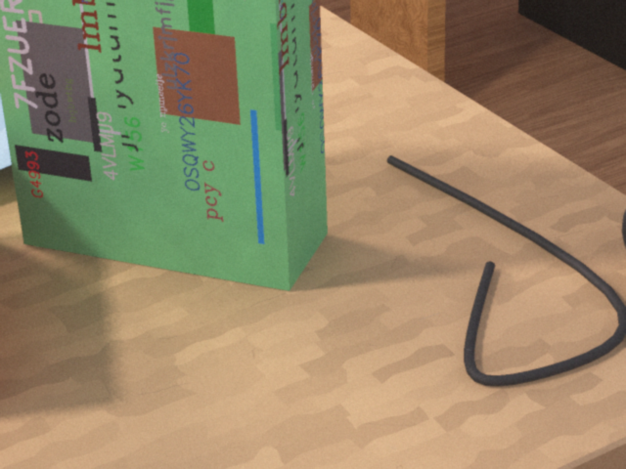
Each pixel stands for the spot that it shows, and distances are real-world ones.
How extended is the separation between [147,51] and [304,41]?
7.9 centimetres

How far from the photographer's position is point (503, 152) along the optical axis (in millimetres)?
940

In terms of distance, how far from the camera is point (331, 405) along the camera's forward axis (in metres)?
0.74

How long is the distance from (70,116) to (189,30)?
0.09m

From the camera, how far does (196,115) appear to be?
2.563 ft

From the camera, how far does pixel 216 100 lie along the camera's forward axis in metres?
0.77

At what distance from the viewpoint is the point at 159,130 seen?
794mm

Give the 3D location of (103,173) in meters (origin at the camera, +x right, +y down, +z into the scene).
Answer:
(-0.111, -0.032, 0.821)

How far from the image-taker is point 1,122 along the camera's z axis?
987 mm

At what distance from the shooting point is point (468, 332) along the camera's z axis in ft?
2.54

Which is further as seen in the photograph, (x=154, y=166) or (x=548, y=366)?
(x=154, y=166)

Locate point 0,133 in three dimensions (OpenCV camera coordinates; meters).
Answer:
(-0.197, -0.064, 0.973)

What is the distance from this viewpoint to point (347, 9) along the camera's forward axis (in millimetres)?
3221

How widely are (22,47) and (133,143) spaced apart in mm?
75

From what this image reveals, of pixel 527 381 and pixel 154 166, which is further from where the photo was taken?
pixel 154 166

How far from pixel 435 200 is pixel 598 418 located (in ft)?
0.69

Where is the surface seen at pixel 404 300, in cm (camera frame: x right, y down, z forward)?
(4.8, 3.5, 80.9)

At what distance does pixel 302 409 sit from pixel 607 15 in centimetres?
231.4

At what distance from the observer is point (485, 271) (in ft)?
2.69

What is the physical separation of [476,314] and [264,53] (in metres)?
0.17
